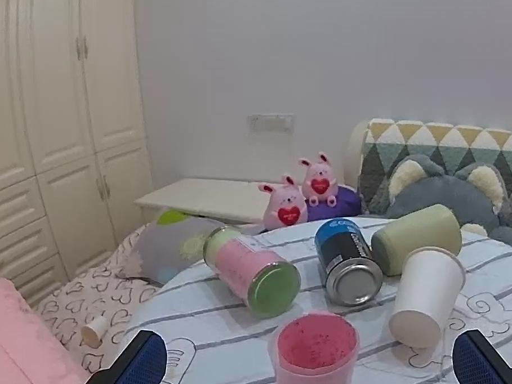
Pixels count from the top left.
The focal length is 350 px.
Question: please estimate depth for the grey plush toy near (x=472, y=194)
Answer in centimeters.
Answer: 94.5 cm

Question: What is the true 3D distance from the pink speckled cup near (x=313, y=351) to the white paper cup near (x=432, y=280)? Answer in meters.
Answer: 0.136 m

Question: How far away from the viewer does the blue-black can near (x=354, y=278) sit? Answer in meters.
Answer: 0.378 m

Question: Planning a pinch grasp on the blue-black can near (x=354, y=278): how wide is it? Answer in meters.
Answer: 0.059 m

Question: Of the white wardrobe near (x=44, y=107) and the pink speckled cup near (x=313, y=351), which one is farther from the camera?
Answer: The white wardrobe

